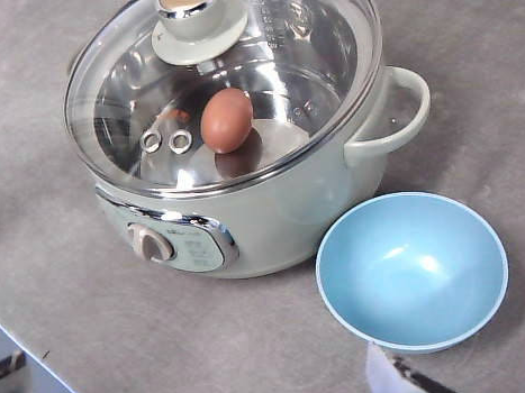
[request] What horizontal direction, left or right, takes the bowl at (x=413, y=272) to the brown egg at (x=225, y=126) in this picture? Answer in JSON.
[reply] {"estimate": "left"}
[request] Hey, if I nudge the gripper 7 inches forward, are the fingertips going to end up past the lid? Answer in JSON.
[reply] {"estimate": false}
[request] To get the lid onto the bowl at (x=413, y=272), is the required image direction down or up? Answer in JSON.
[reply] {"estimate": "down"}
